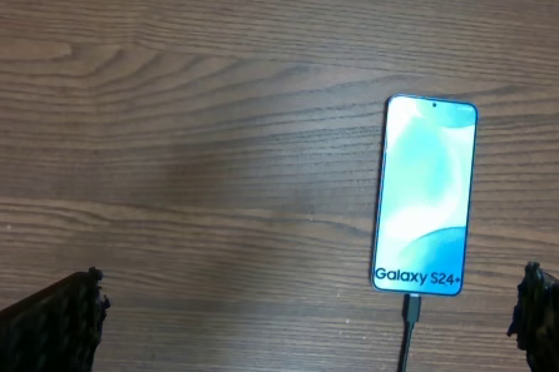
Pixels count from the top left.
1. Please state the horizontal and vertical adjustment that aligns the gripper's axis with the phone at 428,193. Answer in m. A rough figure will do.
right by 0.11 meters and down by 0.10 meters
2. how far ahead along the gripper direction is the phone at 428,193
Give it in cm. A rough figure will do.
about 21 centimeters
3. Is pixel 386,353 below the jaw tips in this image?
yes
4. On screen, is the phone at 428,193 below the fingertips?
no
